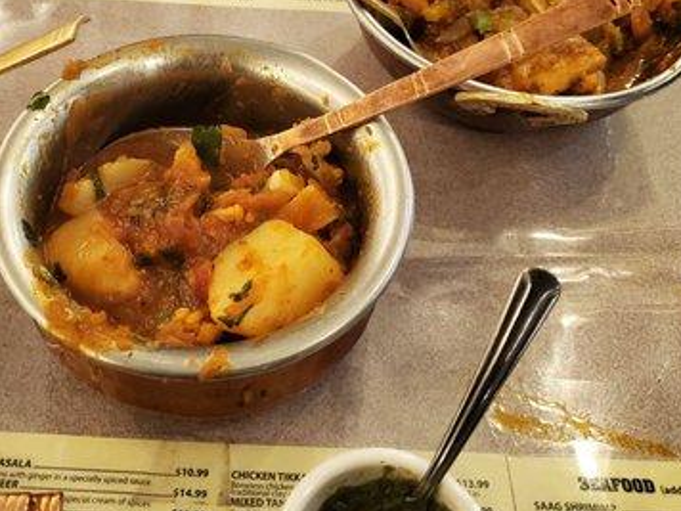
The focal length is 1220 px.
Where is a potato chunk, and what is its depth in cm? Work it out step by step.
Position in the image: (270, 280)
Edges: (211, 309), (328, 253)
Size in pixels = sqrt((328 - 211)**2 + (309 - 253)**2) = 130 px
Physical size ~ 3.8 cm
Distance = focal length * physical size / size in pixels = 1220 * 3.8 / 130 = 35.7 cm
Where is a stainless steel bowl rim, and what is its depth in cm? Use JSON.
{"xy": [194, 356], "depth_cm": 33.6}
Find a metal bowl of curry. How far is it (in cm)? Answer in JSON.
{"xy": [236, 328], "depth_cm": 35.3}
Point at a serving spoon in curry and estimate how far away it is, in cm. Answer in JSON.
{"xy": [416, 83], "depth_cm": 40.1}
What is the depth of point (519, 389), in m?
0.399
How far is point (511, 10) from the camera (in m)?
0.457
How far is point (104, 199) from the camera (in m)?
0.399
